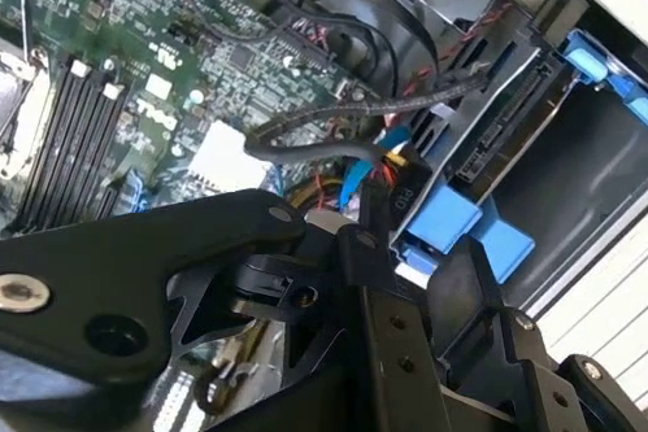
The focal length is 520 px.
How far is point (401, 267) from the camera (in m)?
0.235
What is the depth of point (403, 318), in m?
0.094
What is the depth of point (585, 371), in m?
0.115
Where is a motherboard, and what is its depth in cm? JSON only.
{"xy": [148, 95], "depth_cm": 32.9}
